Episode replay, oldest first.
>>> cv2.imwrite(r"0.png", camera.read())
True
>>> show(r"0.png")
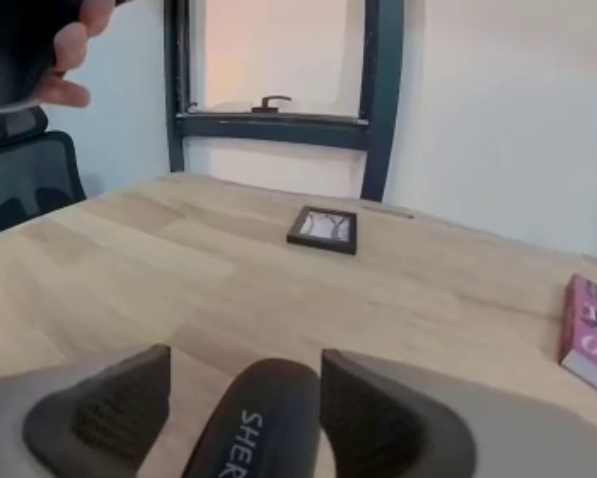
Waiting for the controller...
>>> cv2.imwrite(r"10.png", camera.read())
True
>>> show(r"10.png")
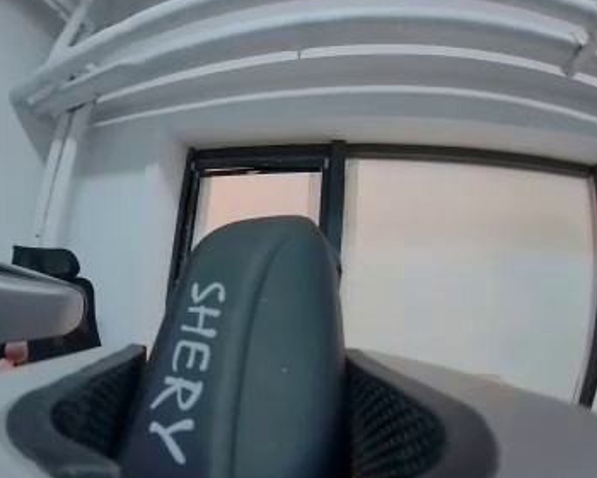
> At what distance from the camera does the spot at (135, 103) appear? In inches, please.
about 51.8 inches
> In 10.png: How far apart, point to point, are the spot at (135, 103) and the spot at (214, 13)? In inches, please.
about 37.3 inches
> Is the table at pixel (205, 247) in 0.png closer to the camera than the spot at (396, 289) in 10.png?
yes
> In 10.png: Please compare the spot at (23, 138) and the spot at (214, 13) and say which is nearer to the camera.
the spot at (214, 13)
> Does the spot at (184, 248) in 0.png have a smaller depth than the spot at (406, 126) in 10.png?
yes
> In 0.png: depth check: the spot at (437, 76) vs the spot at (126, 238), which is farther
the spot at (437, 76)
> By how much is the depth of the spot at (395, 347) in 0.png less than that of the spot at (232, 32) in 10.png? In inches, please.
24.0 inches
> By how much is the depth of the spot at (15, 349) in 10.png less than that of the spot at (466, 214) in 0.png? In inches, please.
32.3 inches
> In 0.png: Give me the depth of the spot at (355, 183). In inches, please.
about 39.2 inches
